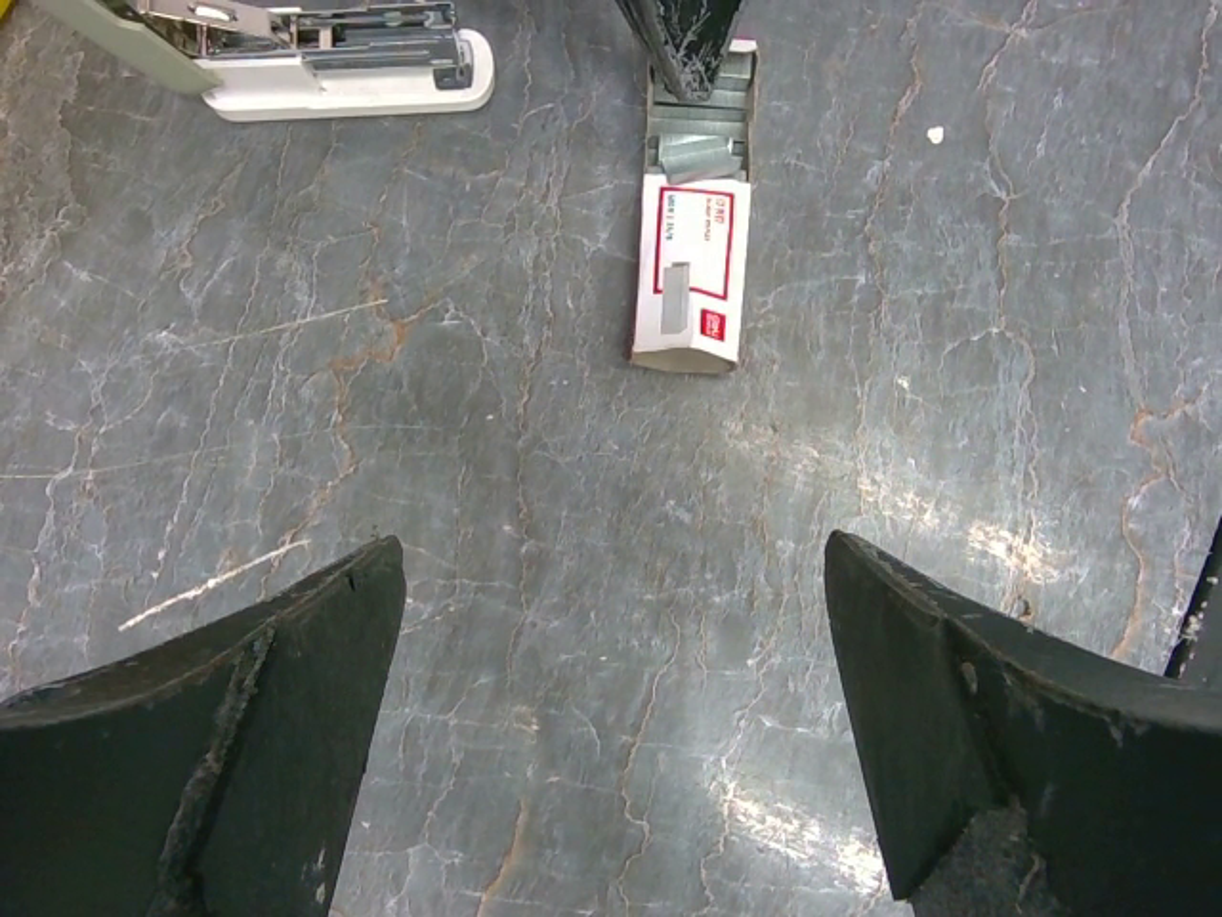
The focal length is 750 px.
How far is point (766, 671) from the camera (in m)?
0.256
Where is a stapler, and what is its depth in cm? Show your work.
Position in the image: (316, 58)
Opposite edges: (126, 61), (493, 61)
Size in the image = 493 − 126 = 367 px
True size ≈ 11.9 cm
Distance from the camera = focal length × true size ÷ size in the image = 750 × 11.9 ÷ 367 = 24.3 cm
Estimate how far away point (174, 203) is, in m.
0.273
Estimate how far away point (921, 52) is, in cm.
28.8
